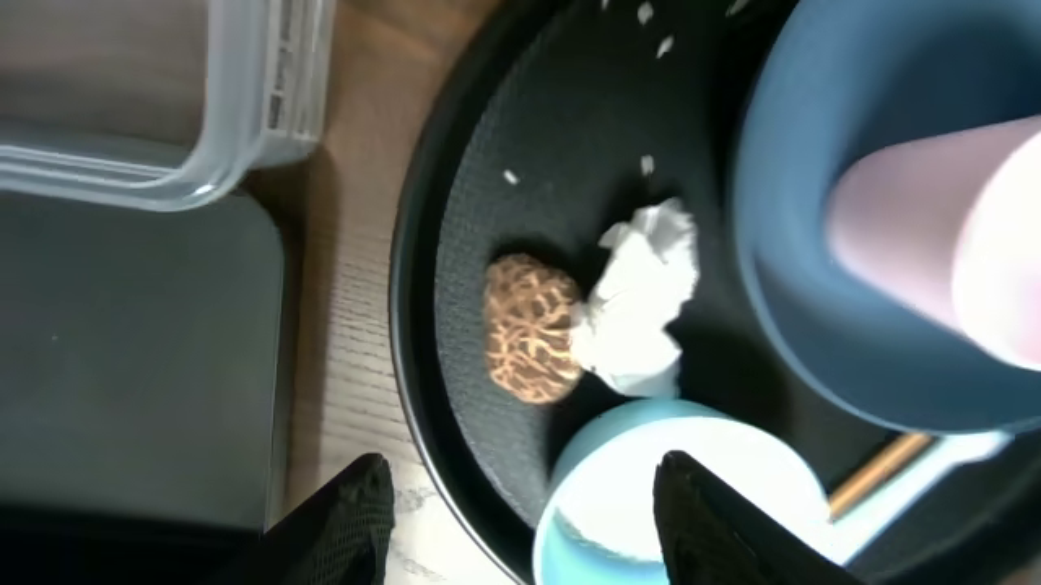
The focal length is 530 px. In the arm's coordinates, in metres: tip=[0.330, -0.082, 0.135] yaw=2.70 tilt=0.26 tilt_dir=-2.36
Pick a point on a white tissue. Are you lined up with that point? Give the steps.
White tissue: at (623, 346)
Spot straight below the gripper: (495, 319)
Gap right in the picture ~ 0.048 m
Gap up in the picture ~ -0.007 m
Picture right, in the arm's axes = (cos(yaw), sin(yaw)) = (cos(2.70), sin(2.70)) = (-0.904, 0.427)
Picture up, in the arm's axes = (-sin(yaw), cos(yaw)) = (-0.427, -0.904)
Move = gap right * picture right + gap up * picture up = 0.048 * (-0.904, 0.427) + (-0.007) * (-0.427, -0.904) = (-0.040, 0.027) m
Goal = tip + move = (0.330, -0.082) + (-0.040, 0.027) = (0.290, -0.055) m
Distance to move = sqrt((-0.040)**2 + 0.027**2) = 0.048 m
Lined up (within 0.02 m)? 0.048 >= 0.02, so no
